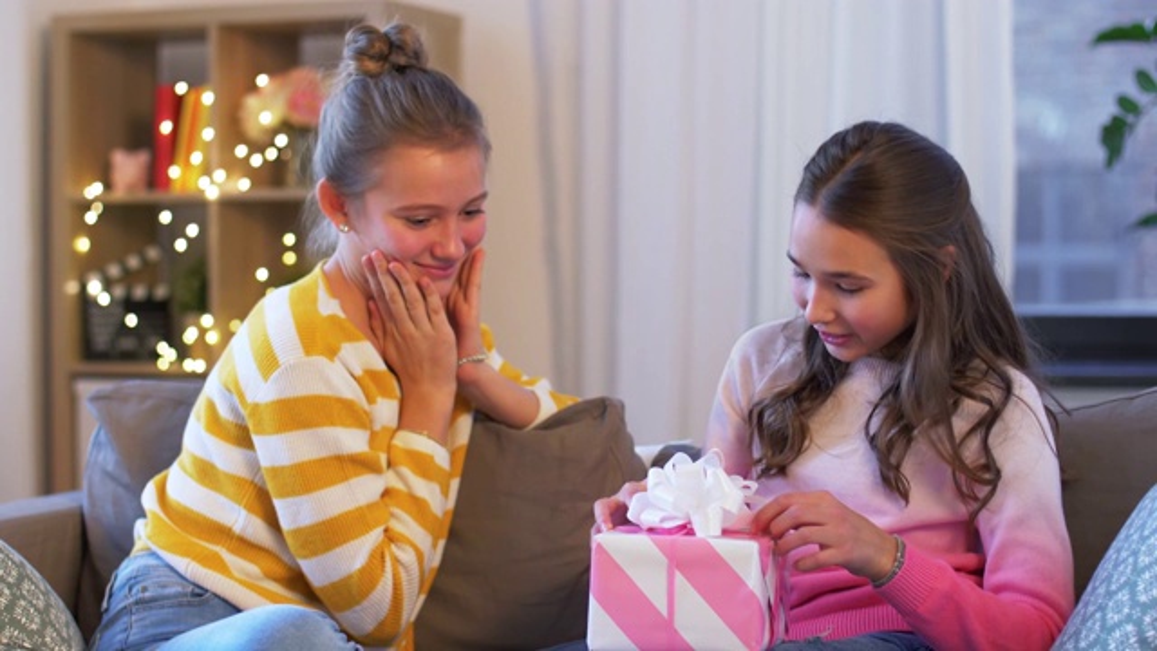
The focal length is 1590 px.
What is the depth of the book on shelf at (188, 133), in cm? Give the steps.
Opposite edges: (200, 86), (182, 192)
Physical span: about 25.6 cm
Span in the image = sqrt((200 - 182)^2 + (192 - 86)^2) = 108 px
Depth = focal length * physical span / span in the image = 1590 * 25.6 / 108 = 376.9 cm
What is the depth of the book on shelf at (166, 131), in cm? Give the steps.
Opposite edges: (169, 83), (163, 191)
Physical span: about 26.0 cm
Span in the image = sqrt((169 - 163)^2 + (191 - 83)^2) = 108 px
Depth = focal length * physical span / span in the image = 1590 * 26.0 / 108 = 382.8 cm
